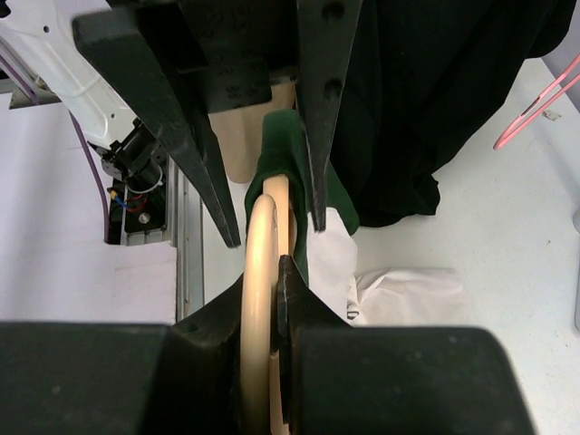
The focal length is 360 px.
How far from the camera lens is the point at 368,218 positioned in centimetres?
55.5

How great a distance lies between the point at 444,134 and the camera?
0.479m

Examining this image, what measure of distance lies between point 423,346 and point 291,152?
178mm

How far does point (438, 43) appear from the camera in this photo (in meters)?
0.418

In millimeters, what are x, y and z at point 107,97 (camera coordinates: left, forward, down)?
(235, 452, -161)

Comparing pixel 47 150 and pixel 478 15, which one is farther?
pixel 47 150

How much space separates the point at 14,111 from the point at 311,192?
861mm

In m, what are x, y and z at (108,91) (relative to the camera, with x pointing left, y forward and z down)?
(0.233, 0.450, -0.169)

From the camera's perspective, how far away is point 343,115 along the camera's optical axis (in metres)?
0.413

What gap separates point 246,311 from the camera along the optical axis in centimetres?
8.7

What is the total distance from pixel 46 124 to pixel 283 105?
22.18 inches

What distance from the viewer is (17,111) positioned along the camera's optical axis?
0.752 metres

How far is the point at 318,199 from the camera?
182 mm

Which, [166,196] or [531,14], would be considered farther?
[166,196]

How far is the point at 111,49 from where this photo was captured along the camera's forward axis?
114 millimetres

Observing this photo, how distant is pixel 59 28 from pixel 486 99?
51.5 cm

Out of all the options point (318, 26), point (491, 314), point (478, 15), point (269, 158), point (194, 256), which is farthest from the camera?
point (194, 256)
